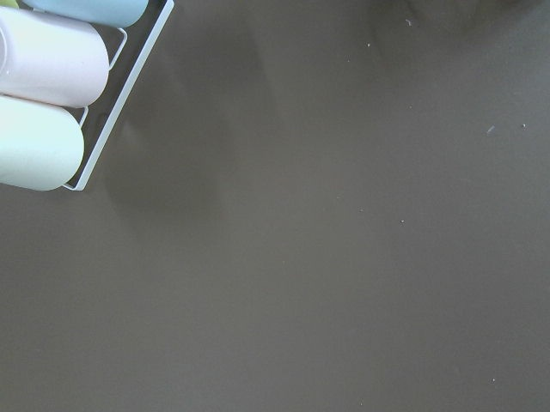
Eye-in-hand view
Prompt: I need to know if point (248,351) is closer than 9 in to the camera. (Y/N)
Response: N

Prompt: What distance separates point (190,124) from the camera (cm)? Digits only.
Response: 41.7

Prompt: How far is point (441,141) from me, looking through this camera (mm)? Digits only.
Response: 400

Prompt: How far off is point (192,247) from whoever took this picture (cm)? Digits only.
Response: 41.4

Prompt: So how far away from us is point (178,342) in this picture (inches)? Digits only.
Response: 16.3

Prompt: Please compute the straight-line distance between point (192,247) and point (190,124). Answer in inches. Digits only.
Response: 5.1

